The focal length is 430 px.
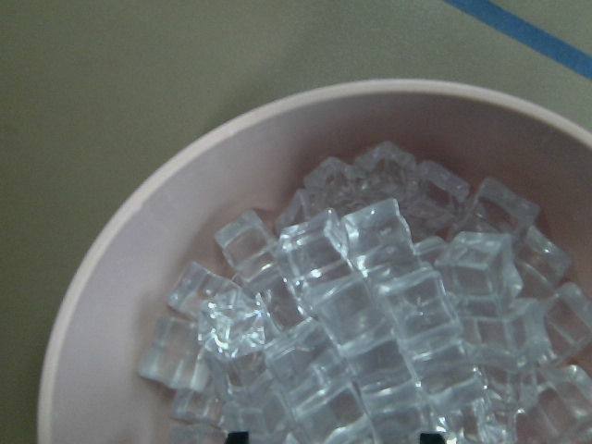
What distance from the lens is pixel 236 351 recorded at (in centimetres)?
15.9

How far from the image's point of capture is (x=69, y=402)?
125mm

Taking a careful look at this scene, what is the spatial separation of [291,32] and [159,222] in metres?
0.124

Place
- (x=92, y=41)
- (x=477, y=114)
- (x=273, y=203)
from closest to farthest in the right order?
1. (x=477, y=114)
2. (x=273, y=203)
3. (x=92, y=41)

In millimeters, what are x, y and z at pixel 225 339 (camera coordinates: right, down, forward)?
(-27, 44, 158)

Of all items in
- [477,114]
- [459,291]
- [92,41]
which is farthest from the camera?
[92,41]

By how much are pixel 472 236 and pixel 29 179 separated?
20.3 cm

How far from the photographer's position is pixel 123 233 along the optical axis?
0.117 metres

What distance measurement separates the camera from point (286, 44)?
0.206m

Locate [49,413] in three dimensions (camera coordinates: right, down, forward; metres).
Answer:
(-0.068, 0.053, 0.117)

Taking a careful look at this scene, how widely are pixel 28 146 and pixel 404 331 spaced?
193mm

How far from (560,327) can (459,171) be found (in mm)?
71

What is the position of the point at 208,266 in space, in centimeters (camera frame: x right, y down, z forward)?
(-3.5, 1.8, 16.9)

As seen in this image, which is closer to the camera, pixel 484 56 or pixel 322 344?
pixel 322 344

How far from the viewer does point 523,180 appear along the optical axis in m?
0.149

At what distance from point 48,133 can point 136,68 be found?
53mm

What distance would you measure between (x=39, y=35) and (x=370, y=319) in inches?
7.91

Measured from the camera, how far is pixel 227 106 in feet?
0.680

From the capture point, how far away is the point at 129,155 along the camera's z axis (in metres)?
0.208

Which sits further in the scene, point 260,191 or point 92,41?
point 92,41

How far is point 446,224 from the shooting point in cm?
16.5

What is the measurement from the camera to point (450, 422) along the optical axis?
159mm
